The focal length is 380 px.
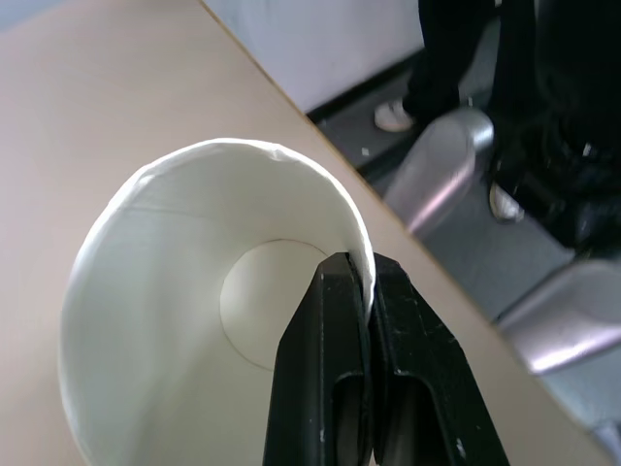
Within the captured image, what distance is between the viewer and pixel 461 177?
443 mm

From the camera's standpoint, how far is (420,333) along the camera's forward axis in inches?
2.50

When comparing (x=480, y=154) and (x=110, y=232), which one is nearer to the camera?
(x=110, y=232)

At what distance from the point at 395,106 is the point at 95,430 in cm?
118.4

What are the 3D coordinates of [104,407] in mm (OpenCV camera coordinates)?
(-45, 37, 81)

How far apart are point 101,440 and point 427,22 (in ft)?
3.464

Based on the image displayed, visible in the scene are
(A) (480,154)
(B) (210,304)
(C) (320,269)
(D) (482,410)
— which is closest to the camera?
(D) (482,410)

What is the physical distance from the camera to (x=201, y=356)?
12.2 centimetres

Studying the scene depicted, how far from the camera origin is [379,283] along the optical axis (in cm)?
7.1

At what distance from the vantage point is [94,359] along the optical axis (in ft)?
0.275

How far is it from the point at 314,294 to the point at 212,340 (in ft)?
0.238

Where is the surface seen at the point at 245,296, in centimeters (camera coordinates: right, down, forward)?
(-2.5, 2.3, 14.2)

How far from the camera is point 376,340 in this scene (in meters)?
0.065

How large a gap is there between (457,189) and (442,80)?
687 millimetres

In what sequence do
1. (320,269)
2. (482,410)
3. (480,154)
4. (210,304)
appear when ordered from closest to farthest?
(482,410) → (320,269) → (210,304) → (480,154)

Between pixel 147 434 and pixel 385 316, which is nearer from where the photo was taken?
pixel 385 316

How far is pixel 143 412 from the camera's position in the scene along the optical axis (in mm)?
89

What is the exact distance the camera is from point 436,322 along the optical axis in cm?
6.5

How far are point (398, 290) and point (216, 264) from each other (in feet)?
0.263

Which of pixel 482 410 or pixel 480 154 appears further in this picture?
pixel 480 154

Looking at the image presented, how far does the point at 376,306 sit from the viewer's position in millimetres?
68

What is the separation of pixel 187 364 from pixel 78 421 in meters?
0.039

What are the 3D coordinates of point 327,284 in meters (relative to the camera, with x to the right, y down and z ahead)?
(0.003, 0.010, 0.073)
